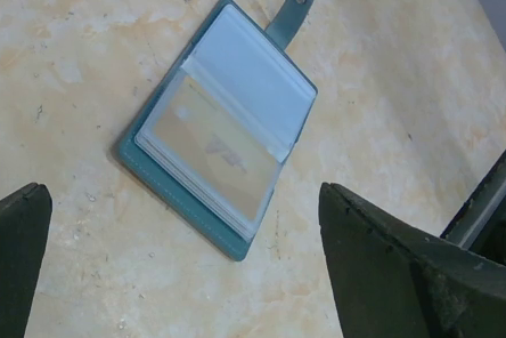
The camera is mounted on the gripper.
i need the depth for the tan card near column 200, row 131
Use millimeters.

Roughly 299 millimeters.

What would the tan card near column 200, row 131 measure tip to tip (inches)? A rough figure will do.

Roughly 3 inches.

